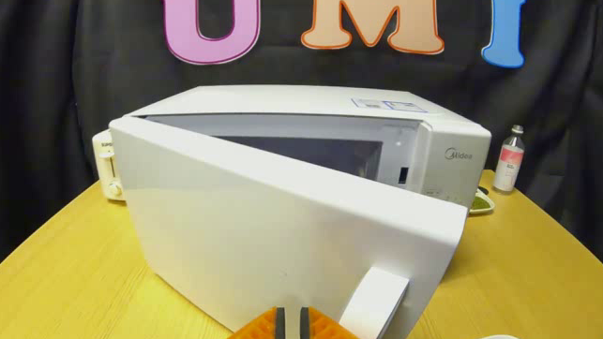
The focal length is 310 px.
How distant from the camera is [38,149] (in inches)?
22.36

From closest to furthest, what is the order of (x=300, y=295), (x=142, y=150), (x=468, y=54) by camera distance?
(x=300, y=295) < (x=142, y=150) < (x=468, y=54)

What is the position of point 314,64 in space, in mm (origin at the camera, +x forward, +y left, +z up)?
(641, -31, 271)

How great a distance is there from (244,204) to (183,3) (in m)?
0.706

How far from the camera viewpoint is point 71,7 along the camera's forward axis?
53.6cm

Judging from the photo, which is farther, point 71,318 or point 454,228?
point 71,318

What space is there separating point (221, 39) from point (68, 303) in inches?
26.68

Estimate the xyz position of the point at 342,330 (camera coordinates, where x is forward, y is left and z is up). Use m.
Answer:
(0.112, -0.019, -0.079)

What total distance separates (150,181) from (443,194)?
0.287m

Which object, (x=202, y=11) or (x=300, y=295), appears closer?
(x=300, y=295)

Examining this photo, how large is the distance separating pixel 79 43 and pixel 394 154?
0.872 m

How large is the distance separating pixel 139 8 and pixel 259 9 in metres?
0.333

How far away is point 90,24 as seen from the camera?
590mm

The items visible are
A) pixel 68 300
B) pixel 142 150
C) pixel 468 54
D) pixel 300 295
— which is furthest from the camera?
pixel 468 54

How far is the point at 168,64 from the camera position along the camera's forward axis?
0.672 m

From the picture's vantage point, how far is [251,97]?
365 mm

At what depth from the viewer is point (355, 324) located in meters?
0.119

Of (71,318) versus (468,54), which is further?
(468,54)

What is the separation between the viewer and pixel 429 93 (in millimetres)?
644

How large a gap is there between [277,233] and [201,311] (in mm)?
234

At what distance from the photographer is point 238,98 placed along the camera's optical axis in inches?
14.00

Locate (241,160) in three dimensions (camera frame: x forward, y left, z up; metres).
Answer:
(0.172, 0.035, 0.006)

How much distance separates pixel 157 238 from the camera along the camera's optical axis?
0.282 metres
